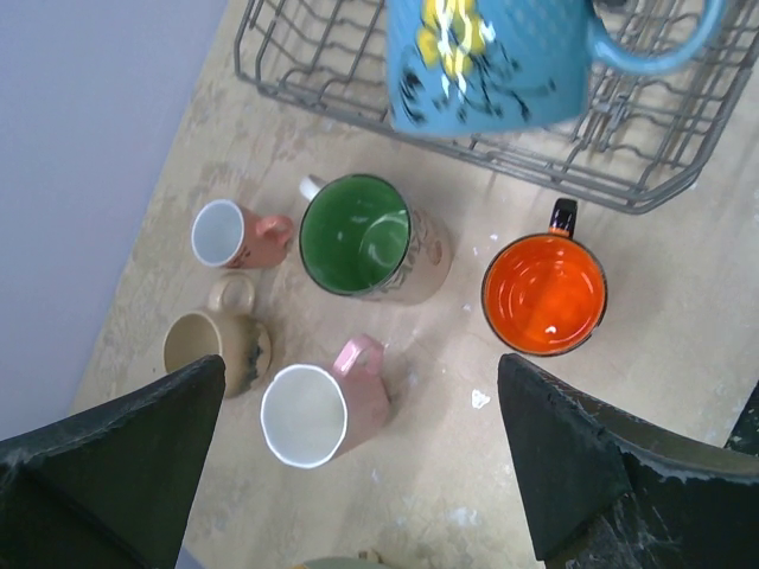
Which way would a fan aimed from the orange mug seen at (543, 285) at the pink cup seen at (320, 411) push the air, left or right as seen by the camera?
Left
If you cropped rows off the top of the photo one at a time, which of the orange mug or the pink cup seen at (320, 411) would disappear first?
The orange mug
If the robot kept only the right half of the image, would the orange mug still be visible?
Yes
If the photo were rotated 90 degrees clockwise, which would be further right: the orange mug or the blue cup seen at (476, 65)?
The blue cup
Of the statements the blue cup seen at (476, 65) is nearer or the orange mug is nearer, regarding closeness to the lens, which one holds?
The blue cup is nearer
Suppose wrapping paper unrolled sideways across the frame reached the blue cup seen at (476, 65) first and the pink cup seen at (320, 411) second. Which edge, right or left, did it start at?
Right
